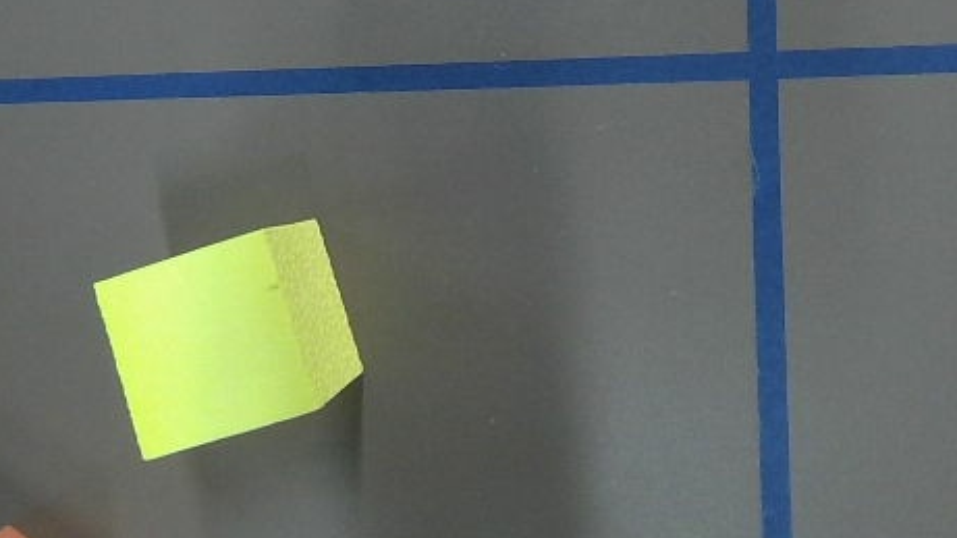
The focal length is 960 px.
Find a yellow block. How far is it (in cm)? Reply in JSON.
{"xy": [229, 337], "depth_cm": 30.4}
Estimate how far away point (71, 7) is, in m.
0.381
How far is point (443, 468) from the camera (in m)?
0.356
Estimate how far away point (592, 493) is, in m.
0.348
